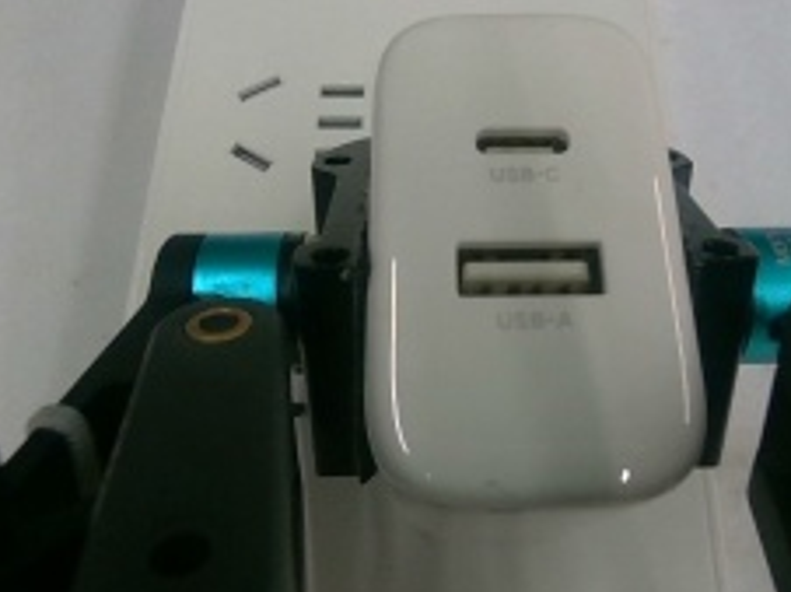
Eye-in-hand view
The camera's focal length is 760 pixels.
<question>To pick up the charger, how wide is it across?</question>
<answer>approx. 3 centimetres</answer>
<question>How far away from the viewer does the USB-A port at pixel 502,267 sit?</question>
<answer>approx. 8 centimetres</answer>
<question>Along the viewing direction, how far away is the charger?</question>
<answer>approx. 8 centimetres</answer>
